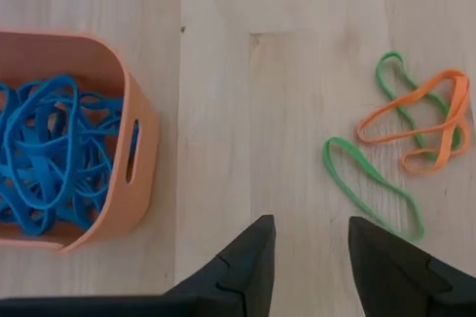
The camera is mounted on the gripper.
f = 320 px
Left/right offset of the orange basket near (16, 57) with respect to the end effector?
left 153 millimeters

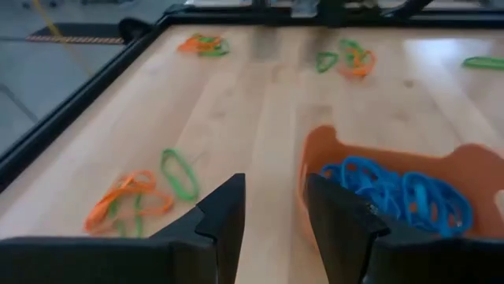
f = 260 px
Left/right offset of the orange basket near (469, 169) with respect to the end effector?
right 171 millimeters

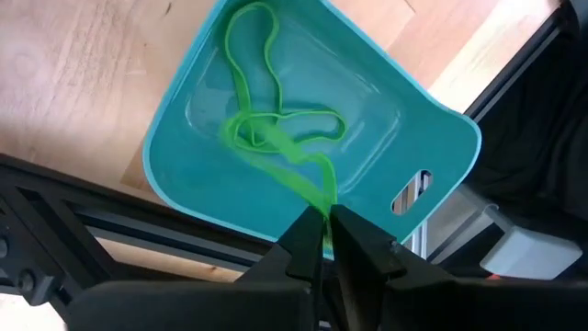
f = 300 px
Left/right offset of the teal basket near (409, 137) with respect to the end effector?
right 64 millimeters

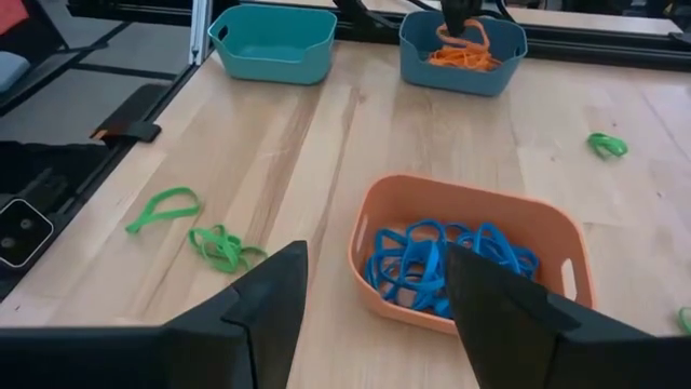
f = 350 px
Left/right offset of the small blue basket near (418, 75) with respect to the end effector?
right 81 millimeters

